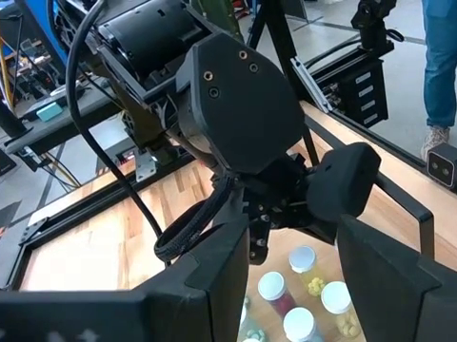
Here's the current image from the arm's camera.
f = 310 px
[request] Looking at the image, how far left or right of the fingertips is the small bottle at (334,294) (mm)? Just the number. Count right as positive.
[reply] 48
[request] How far forward of the tool tip is the small bottle at (334,294), along the tool axis (mm)? Just the number.
[reply] 115
